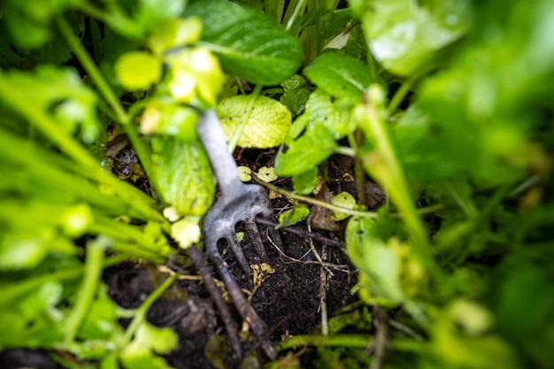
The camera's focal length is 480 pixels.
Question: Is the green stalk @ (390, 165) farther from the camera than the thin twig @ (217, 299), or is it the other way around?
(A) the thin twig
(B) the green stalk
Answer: A

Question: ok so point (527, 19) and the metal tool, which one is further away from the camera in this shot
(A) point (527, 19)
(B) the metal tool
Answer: B

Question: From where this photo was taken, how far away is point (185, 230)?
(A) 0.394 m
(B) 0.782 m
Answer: A

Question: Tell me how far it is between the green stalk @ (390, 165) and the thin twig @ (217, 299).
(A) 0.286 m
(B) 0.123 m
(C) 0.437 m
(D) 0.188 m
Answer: D

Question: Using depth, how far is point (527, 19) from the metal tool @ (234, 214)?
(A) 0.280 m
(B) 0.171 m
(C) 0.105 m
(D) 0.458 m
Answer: A

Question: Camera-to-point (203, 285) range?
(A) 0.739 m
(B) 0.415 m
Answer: B

